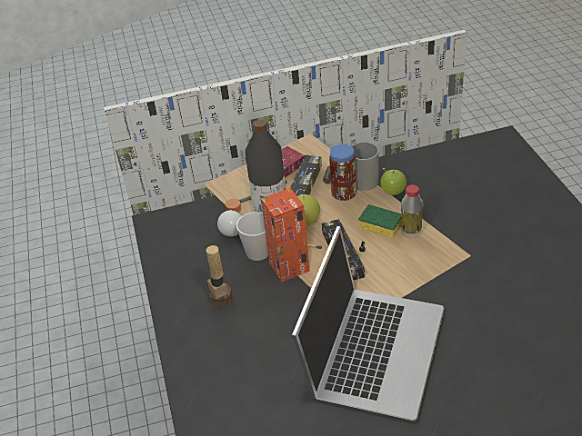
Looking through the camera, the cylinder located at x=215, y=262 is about 1.77 m away.
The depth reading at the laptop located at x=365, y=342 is 1.73 m.
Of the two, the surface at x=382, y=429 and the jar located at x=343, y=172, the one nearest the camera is the surface at x=382, y=429.
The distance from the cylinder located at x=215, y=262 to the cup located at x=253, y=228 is 0.23 m.
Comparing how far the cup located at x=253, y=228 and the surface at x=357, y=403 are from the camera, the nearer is the surface at x=357, y=403.
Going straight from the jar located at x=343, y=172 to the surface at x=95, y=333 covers 1.28 m.
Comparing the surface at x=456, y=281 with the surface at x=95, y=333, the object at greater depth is the surface at x=95, y=333.
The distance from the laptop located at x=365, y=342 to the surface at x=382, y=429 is 0.21 m.
